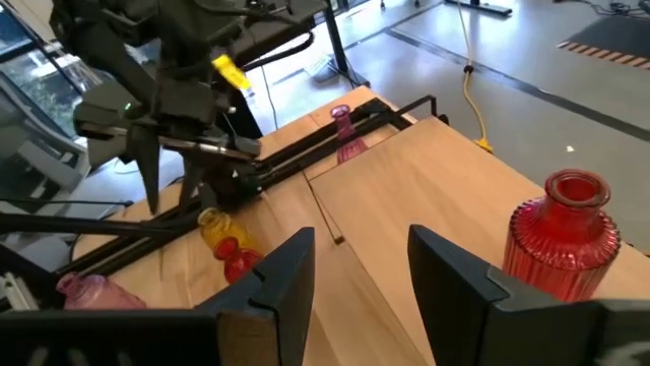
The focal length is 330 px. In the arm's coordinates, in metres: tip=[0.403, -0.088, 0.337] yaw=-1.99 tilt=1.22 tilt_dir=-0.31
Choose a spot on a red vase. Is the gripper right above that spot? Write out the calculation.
Red vase: at (564, 234)
Going straight down, the gripper lands: below the image
Error right in the image ≈ 0.103 m
Error up in the image ≈ 0.056 m
Image right, in the arm's axes = (cos(yaw), sin(yaw)) = (cos(-1.99), sin(-1.99)) = (-0.407, -0.913)
Image up, in the arm's axes = (-sin(yaw), cos(yaw)) = (0.913, -0.407)
Move = error right · image right + error up · image up = 0.103 · (-0.407, -0.913) + 0.056 · (0.913, -0.407) = (0.009, -0.117) m
Goal = tip + move = (0.403, -0.088) + (0.009, -0.117) = (0.412, -0.205) m
Distance to move = √(0.009² + (-0.117)²) = 0.117 m
Lined up (within 0.02 m)? 0.117 ≥ 0.02, so no
